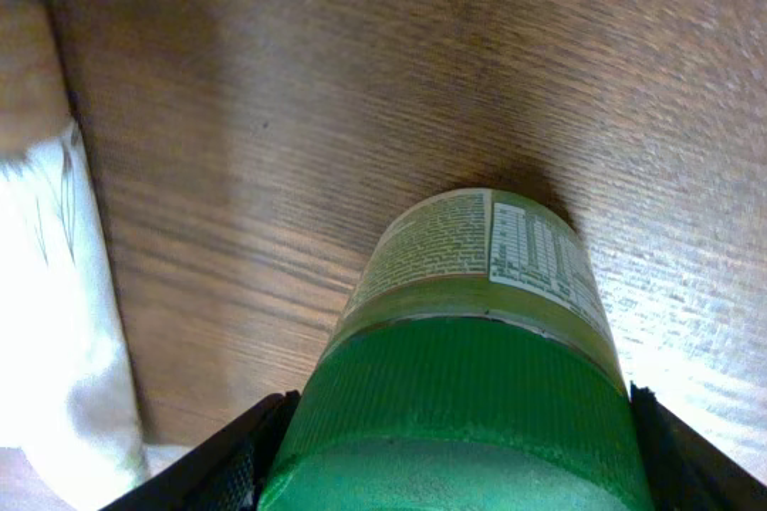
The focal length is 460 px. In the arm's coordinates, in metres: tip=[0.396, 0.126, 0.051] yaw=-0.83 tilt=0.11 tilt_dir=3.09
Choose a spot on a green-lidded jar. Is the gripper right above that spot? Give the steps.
Green-lidded jar: at (462, 413)
Spot straight below the gripper: (466, 273)
Error right in the picture ≈ 0.004 m
Error up in the picture ≈ 0.028 m, ignoring height (the point only appears below the landing spot because of the viewpoint)
Picture right, in the arm's axes = (cos(yaw), sin(yaw)) = (cos(-0.83), sin(-0.83)) = (0.675, -0.738)
Picture up, in the arm's axes = (-sin(yaw), cos(yaw)) = (0.738, 0.675)
Move = error right × picture right + error up × picture up = 0.004 × (0.675, -0.738) + 0.028 × (0.738, 0.675) = (0.023, 0.016) m
Goal = tip + move = (0.396, 0.126) + (0.023, 0.016) = (0.419, 0.142) m
Distance to move = √(0.023² + 0.016²) = 0.028 m
Lined up (within 0.02 m)? 0.028 ≥ 0.02, so no
